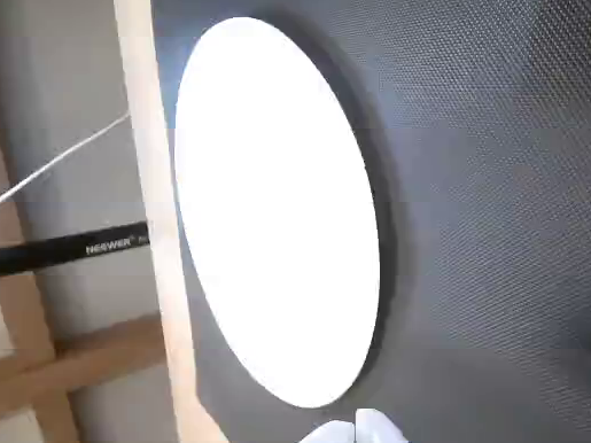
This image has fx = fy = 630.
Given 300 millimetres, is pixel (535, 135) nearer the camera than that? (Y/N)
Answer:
Y
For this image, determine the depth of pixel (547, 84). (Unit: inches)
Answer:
4.7
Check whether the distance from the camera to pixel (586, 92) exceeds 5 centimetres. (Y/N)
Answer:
Y
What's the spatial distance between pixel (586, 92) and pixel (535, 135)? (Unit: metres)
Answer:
0.017
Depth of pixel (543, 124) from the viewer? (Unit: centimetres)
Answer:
12.4
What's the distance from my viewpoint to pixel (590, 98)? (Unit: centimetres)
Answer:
11.3
